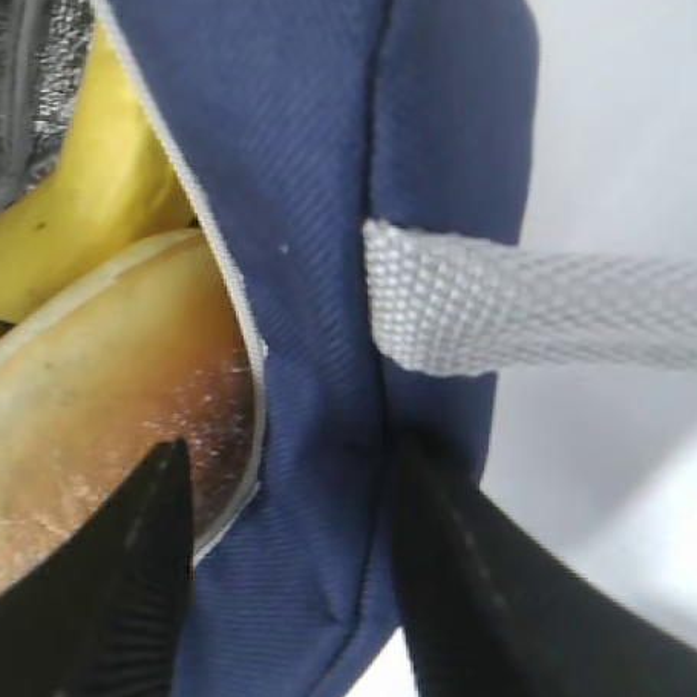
Drag the banana at pixel (112, 192) horizontally toward the nearest side edge of the frame. Which of its sides is at the back, left or right? right
Which edge of the banana at pixel (112, 192), right or left as the camera sees it, should a person grab to hold it at the end nearest the gripper? right
